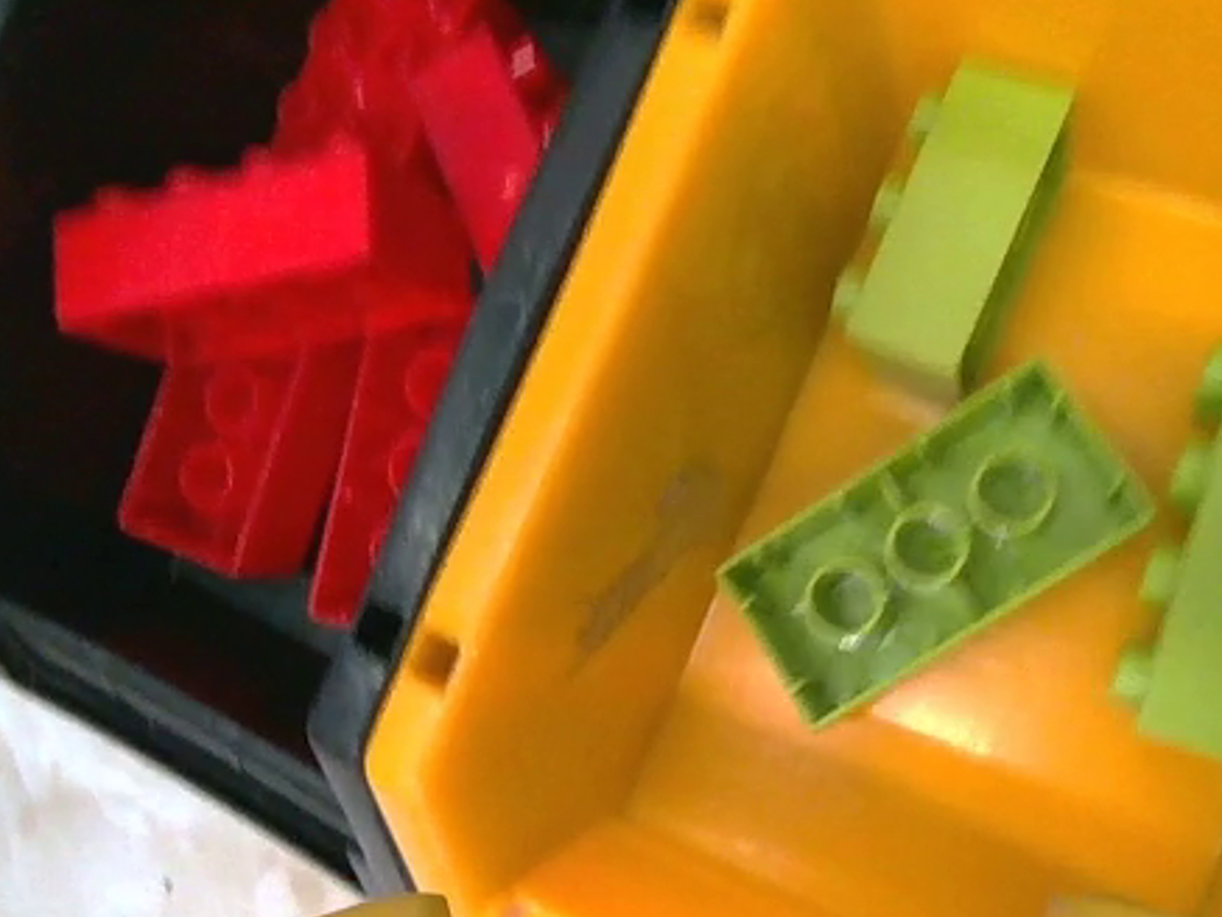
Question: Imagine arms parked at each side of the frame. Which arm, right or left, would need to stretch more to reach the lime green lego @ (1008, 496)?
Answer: left

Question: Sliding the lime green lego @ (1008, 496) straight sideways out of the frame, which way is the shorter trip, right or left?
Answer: right

